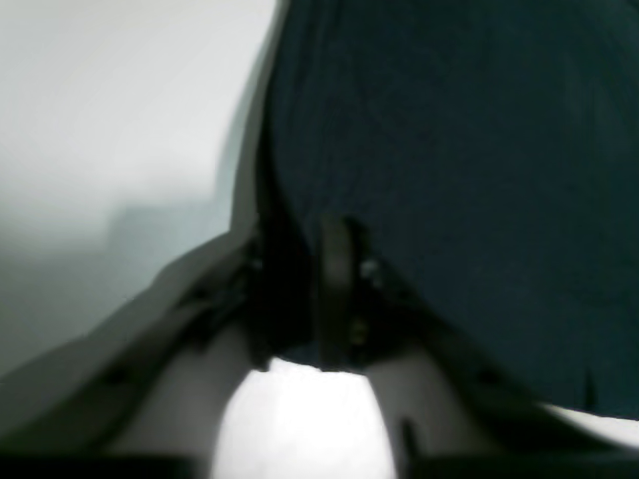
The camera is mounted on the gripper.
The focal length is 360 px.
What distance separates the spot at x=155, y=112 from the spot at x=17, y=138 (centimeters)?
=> 3.7 cm
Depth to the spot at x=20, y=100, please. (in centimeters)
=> 9.6 cm
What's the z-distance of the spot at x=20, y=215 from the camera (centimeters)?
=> 9.4 cm
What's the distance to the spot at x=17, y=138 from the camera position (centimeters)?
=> 9.5 cm
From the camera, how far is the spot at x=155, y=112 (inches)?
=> 4.4 in
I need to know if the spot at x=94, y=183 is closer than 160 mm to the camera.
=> yes
